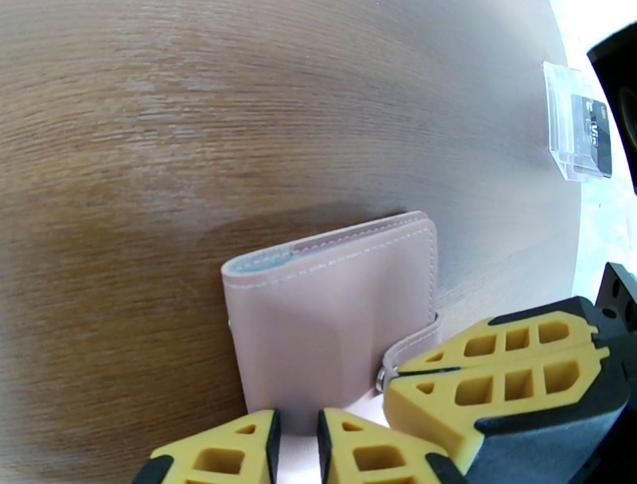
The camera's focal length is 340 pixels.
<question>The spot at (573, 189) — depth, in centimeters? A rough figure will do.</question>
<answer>Close to 30 centimeters.</answer>
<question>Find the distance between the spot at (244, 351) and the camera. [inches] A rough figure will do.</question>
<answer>Close to 3 inches.</answer>
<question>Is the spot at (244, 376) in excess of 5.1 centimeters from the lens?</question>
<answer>Yep.</answer>
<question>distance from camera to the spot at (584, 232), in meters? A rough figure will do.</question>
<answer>About 0.38 meters.</answer>
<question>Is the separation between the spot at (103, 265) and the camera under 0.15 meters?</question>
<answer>Yep.</answer>
